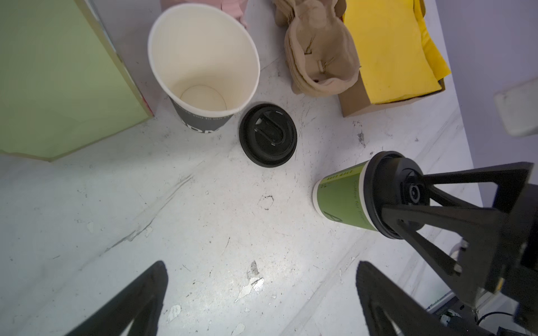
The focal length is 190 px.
How far are the gripper fingertips from the cup located at [202, 53]?
(A) 187 millimetres (B) 99 millimetres

A

